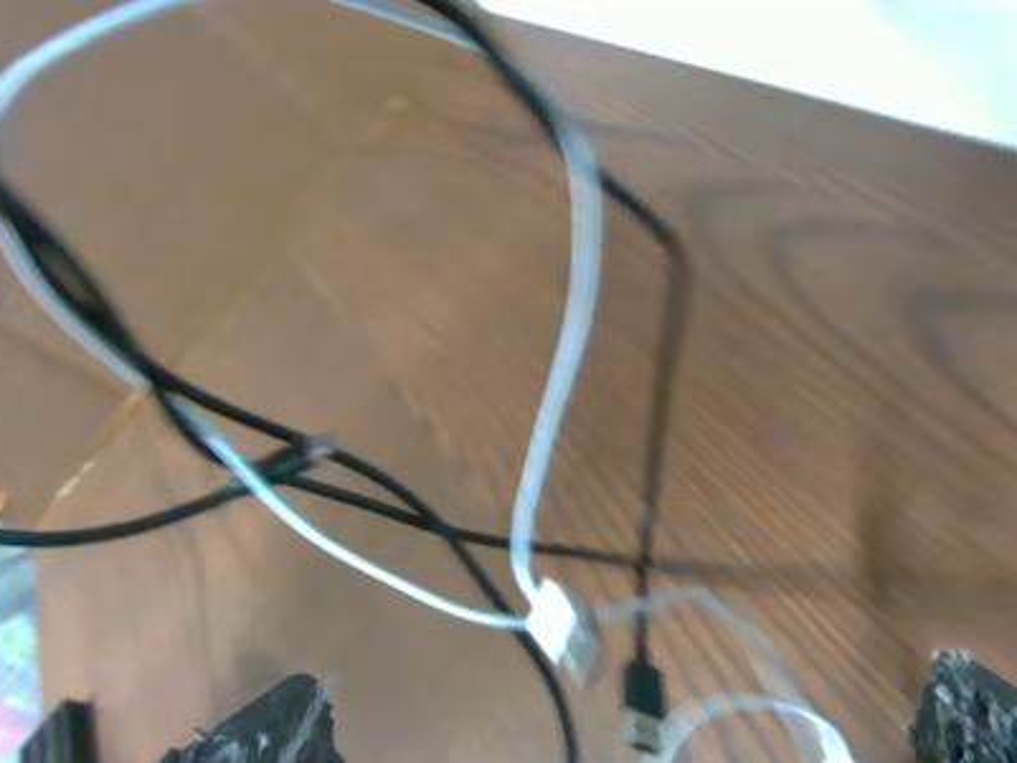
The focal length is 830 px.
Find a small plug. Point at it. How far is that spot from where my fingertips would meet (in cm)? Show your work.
Where the fingertips would meet: at (601, 754), depth ≈ 9.5 cm
Small plug: at (642, 675), depth ≈ 42.3 cm
Forward = object depth - fingertip depth = 42.3 - 9.5 = 32.8 cm
Right of the fingertips ≈ 2.1 cm
Down from the fingertips ≈ 8.0 cm
Straight-line distance = √(forward² + right² + down²) = √(32.8² + 2.1² + 8.0²) = 33.8 cm
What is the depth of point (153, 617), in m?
0.715
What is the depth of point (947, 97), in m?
0.455
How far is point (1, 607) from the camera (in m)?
1.003
